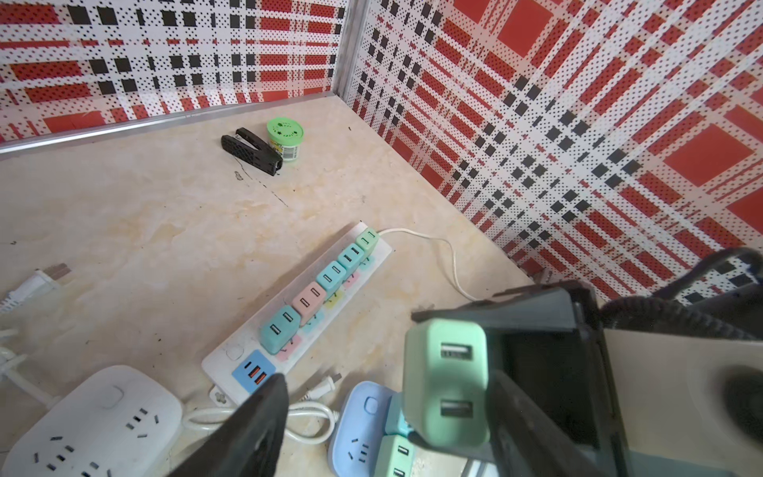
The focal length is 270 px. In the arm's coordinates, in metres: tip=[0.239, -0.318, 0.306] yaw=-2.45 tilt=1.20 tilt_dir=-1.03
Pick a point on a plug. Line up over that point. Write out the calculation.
Plug: pixel (446, 384)
Spot straight below the gripper: (296, 453)
Gap right in the picture ~ 0.022 m
Gap up in the picture ~ 0.003 m
Picture right, in the arm's axes = (cos(yaw), sin(yaw)) = (cos(-2.45), sin(-2.45)) = (-0.770, -0.638)
Picture up, in the arm's axes = (-sin(yaw), cos(yaw)) = (0.638, -0.770)
Move = gap right * picture right + gap up * picture up = 0.022 * (-0.770, -0.638) + 0.003 * (0.638, -0.770) = (-0.015, -0.016) m
Goal = tip + move = (0.239, -0.318) + (-0.015, -0.016) = (0.224, -0.334) m
Distance to move = sqrt((-0.015)**2 + (-0.016)**2) = 0.022 m
Already lined up (within 0.02 m)? 0.022 >= 0.02, so no
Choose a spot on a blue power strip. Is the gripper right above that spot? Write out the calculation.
Blue power strip: pixel (363, 416)
Spot straight below the gripper: (296, 453)
Gap right in the picture ~ 0.068 m
Gap up in the picture ~ 0.032 m
Picture right, in the arm's axes = (cos(yaw), sin(yaw)) = (cos(-2.45), sin(-2.45)) = (-0.770, -0.638)
Picture up, in the arm's axes = (-sin(yaw), cos(yaw)) = (0.638, -0.770)
Move = gap right * picture right + gap up * picture up = 0.068 * (-0.770, -0.638) + 0.032 * (0.638, -0.770) = (-0.032, -0.068) m
Goal = tip + move = (0.239, -0.318) + (-0.032, -0.068) = (0.207, -0.386) m
Distance to move = sqrt((-0.032)**2 + (-0.068)**2) = 0.075 m
Lined up (within 0.02 m)? 0.075 >= 0.02, so no
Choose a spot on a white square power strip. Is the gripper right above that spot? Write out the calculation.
White square power strip: pixel (94, 416)
Spot straight below the gripper: (296, 453)
Gap right in the picture ~ -0.187 m
Gap up in the picture ~ 0.022 m
Picture right, in the arm's axes = (cos(yaw), sin(yaw)) = (cos(-2.45), sin(-2.45)) = (-0.770, -0.638)
Picture up, in the arm's axes = (-sin(yaw), cos(yaw)) = (0.638, -0.770)
Move = gap right * picture right + gap up * picture up = -0.187 * (-0.770, -0.638) + 0.022 * (0.638, -0.770) = (0.158, 0.102) m
Goal = tip + move = (0.239, -0.318) + (0.158, 0.102) = (0.397, -0.216) m
Distance to move = sqrt(0.158**2 + 0.102**2) = 0.188 m
Lined up (within 0.02 m)? 0.188 >= 0.02, so no
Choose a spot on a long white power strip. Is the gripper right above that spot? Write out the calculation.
Long white power strip: pixel (231, 363)
Spot straight below the gripper: (296, 453)
Gap right in the picture ~ -0.091 m
Gap up in the picture ~ 0.074 m
Picture right, in the arm's axes = (cos(yaw), sin(yaw)) = (cos(-2.45), sin(-2.45)) = (-0.770, -0.638)
Picture up, in the arm's axes = (-sin(yaw), cos(yaw)) = (0.638, -0.770)
Move = gap right * picture right + gap up * picture up = -0.091 * (-0.770, -0.638) + 0.074 * (0.638, -0.770) = (0.117, 0.001) m
Goal = tip + move = (0.239, -0.318) + (0.117, 0.001) = (0.356, -0.317) m
Distance to move = sqrt(0.117**2 + 0.001**2) = 0.117 m
Lined up (within 0.02 m)? 0.117 >= 0.02, so no
